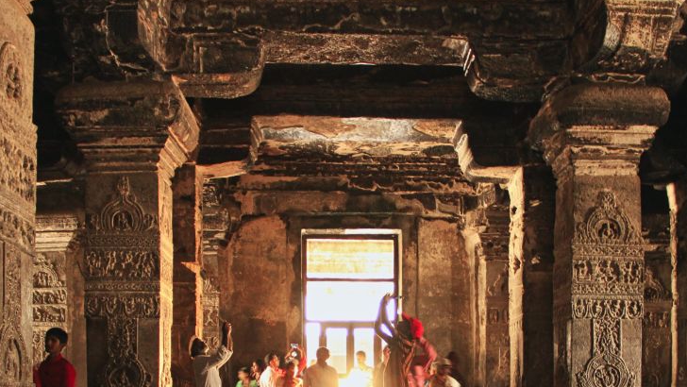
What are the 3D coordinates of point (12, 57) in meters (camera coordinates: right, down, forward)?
(-1.31, -0.54, 4.24)

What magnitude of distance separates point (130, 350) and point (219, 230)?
6.27 metres

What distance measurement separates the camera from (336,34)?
25.0 ft

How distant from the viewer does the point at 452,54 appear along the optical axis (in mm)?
8061

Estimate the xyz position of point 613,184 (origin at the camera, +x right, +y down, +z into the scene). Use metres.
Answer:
(1.88, -0.06, 7.46)

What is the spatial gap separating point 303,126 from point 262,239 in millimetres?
4888

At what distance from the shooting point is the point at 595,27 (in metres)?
7.02

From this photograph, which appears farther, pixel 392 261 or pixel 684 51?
pixel 392 261

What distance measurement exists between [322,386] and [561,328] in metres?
3.93

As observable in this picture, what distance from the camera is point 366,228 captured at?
48.9 feet

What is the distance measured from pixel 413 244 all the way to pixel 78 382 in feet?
16.6

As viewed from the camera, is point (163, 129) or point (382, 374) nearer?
point (163, 129)

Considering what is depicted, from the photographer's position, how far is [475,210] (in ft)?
45.2

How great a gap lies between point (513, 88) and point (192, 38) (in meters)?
2.34

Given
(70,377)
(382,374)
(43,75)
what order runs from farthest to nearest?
(382,374) > (43,75) > (70,377)

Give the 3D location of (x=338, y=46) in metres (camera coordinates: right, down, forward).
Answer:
(-0.04, -1.08, 7.86)

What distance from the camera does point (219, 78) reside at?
7.62m

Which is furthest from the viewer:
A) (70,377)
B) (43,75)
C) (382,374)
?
(382,374)

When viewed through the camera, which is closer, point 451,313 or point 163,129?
point 163,129

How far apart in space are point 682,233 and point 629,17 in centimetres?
301

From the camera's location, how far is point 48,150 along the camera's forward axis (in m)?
9.96

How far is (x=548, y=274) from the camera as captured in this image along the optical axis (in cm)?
885

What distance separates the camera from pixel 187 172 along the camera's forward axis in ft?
30.1
